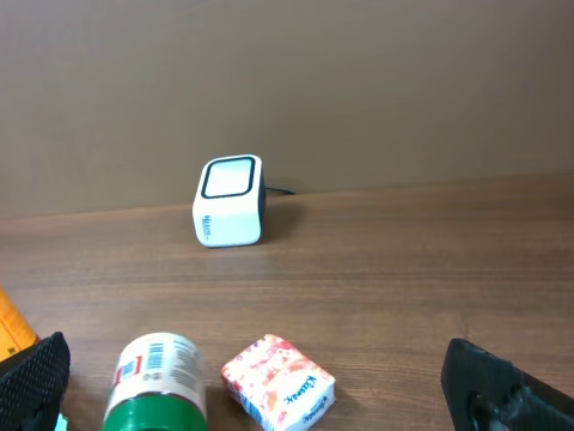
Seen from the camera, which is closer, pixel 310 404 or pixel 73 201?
pixel 310 404

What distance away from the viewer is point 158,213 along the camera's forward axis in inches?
25.57

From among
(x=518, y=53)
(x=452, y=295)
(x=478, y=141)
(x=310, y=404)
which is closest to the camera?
(x=310, y=404)

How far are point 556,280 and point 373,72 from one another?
330 millimetres

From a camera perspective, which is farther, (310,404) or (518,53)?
(518,53)

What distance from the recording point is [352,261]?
0.445 meters

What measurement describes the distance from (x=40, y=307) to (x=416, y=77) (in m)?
0.568

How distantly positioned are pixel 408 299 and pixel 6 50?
69.0 centimetres

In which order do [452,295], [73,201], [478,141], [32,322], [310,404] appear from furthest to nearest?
[73,201] → [478,141] → [32,322] → [452,295] → [310,404]

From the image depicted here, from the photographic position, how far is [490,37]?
19.90 inches

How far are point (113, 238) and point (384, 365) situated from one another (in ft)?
1.488

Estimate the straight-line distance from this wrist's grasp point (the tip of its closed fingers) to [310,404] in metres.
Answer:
0.192

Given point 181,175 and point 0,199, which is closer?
point 181,175

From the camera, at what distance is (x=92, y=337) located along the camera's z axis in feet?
1.273

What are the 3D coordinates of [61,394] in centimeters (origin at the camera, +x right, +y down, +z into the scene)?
(-5.4, 4.3, 8.9)

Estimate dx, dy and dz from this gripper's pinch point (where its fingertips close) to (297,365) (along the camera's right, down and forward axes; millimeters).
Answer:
(15, 76, 192)

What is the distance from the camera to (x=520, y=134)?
55.8 cm

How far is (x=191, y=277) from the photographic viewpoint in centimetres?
46.2

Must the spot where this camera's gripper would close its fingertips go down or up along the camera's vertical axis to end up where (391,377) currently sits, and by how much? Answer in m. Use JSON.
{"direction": "down", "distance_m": 0.089}

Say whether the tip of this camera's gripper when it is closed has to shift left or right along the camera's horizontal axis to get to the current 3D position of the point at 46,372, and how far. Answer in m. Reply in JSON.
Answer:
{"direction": "left", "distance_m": 0.045}

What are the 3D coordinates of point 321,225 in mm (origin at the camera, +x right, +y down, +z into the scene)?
(45, 14, 530)

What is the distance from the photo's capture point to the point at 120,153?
2.112 feet

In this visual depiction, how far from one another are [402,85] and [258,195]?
0.250 meters

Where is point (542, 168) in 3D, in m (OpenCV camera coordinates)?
(0.360, -0.067, 0.575)

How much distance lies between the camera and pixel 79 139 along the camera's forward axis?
0.639m

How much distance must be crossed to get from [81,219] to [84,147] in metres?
0.131

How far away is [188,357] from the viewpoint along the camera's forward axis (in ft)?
0.907
